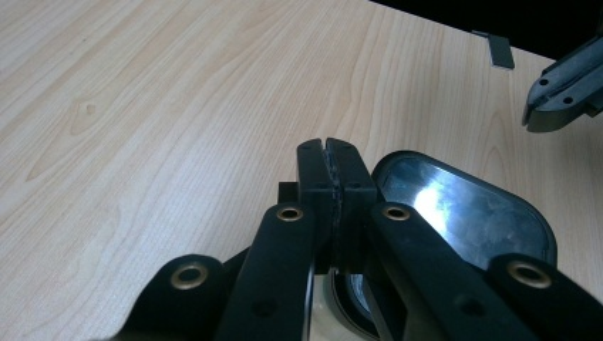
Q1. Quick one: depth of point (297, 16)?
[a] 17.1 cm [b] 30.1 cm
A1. b

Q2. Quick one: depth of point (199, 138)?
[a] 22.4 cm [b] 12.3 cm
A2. a

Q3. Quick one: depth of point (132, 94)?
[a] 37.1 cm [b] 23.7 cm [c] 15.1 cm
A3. b

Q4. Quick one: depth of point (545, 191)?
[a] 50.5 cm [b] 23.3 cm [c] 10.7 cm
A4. b

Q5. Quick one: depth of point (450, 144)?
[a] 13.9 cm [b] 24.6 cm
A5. b

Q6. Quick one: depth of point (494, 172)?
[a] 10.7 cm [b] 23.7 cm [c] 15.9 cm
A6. b

